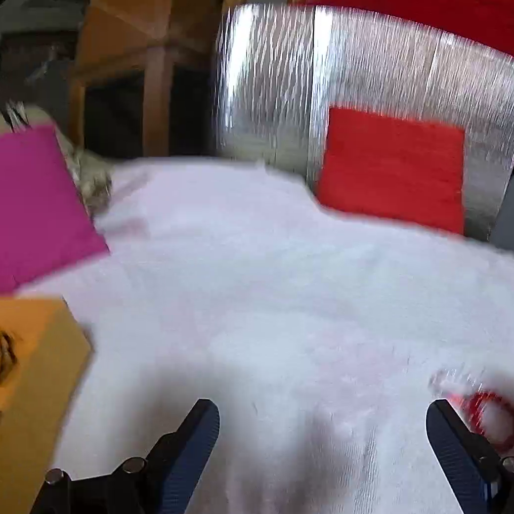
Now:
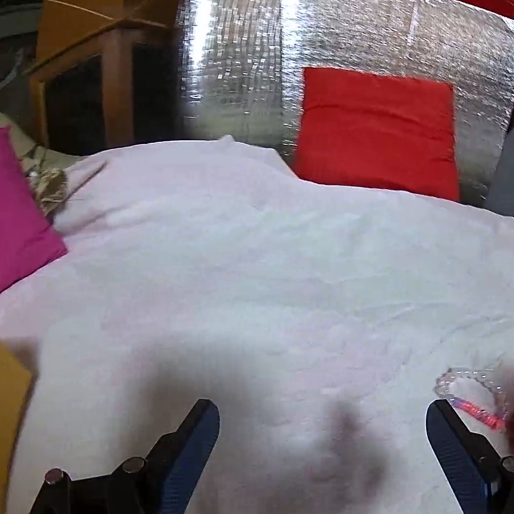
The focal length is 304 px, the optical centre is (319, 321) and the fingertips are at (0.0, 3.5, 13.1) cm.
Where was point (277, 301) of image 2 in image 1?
[301, 313]
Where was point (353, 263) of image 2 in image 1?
[366, 287]
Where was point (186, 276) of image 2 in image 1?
[220, 286]
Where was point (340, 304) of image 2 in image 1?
[355, 320]
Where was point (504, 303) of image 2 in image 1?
[496, 328]
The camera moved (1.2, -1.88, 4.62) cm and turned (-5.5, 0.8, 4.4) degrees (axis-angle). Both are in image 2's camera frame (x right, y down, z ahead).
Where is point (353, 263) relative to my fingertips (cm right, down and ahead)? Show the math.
Match in image 1: (366, 287)
Lens distortion: small
With the camera's turn undone = (366, 287) rotated by (5.5, -0.8, -4.4) degrees = (358, 254)
Shift in y = 254 - 263 = -9 px, too small to triangulate
Depth ~ 30.8 cm
Right of the camera = (x - centre x) * depth / focal length = (353 - 319) * 30.8 / 304 = 3.4 cm
Down from the camera = (y - centre y) * depth / focal length = (263 - 321) * 30.8 / 304 = -5.9 cm
Offset = (right, down, depth) - fingertips = (3.4, -5.9, 30.8) - (0.0, 3.5, 13.1) = (3.4, -9.4, 17.7) cm
If I closed now, would that point be between the fingertips? no
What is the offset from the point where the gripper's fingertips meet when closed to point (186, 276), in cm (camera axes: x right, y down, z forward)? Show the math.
Match in image 1: (220, 286)
Lens distortion: too large to triangulate
Depth ~ 27.6 cm
Right of the camera ~ -13.0 cm
Down from the camera ~ -4.4 cm
Offset = (right, down, depth) - fingertips = (-13.0, -4.4, 27.6) - (0.0, 3.5, 13.1) = (-13.0, -7.9, 14.5) cm
If I closed now, would that point be between the fingertips? no
